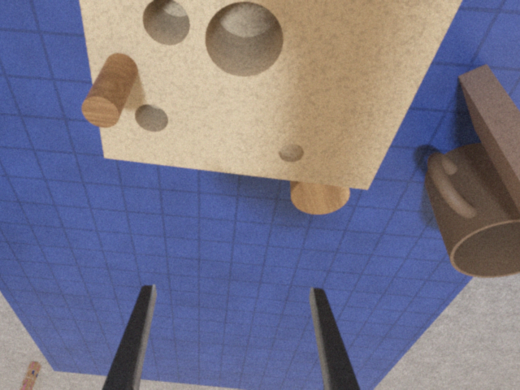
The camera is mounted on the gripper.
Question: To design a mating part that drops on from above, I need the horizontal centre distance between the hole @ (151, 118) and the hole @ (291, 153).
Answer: 8.8 cm

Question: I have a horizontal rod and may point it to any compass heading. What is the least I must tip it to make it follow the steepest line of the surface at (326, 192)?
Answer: 0°

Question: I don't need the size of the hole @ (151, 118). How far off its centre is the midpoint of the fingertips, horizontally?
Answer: 6.1 cm

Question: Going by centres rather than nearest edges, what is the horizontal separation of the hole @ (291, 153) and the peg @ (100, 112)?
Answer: 11.1 cm

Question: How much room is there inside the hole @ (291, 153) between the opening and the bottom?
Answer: 0.5 cm

